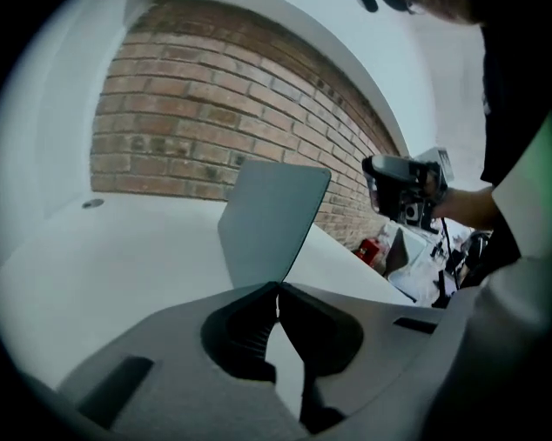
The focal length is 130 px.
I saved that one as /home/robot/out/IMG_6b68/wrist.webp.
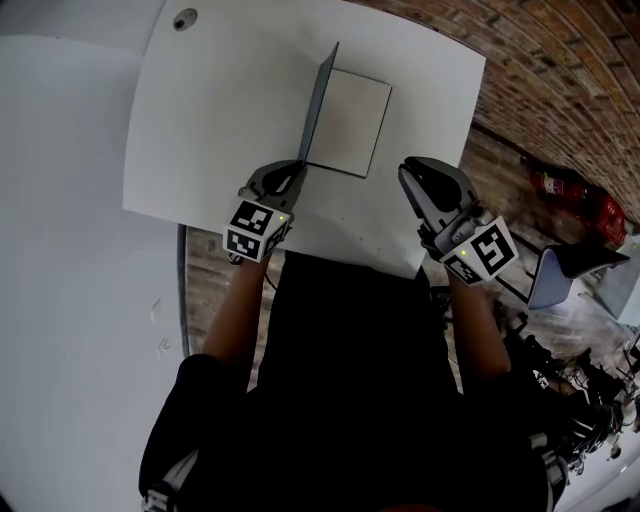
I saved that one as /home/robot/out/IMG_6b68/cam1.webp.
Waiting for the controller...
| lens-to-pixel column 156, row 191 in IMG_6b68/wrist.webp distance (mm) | 318 |
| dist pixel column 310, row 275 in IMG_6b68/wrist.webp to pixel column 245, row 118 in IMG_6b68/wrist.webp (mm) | 468 |
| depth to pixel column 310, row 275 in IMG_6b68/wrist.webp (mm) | 238 |
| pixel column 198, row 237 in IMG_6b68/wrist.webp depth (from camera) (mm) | 236 |
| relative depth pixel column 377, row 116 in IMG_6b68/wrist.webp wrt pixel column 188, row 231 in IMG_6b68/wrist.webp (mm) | 339 |
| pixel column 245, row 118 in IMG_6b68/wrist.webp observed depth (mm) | 345 |
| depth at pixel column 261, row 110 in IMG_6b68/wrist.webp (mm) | 352 |
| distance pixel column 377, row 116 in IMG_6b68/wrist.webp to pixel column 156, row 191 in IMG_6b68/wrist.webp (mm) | 1198 |
